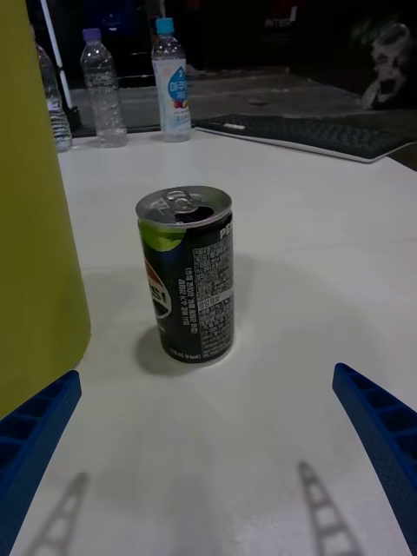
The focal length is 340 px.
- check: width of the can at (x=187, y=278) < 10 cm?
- Yes
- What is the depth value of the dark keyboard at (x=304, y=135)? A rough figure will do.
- 62 cm
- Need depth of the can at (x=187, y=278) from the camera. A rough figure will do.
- 18 cm
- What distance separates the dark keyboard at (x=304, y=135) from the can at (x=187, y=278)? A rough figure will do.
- 55 cm
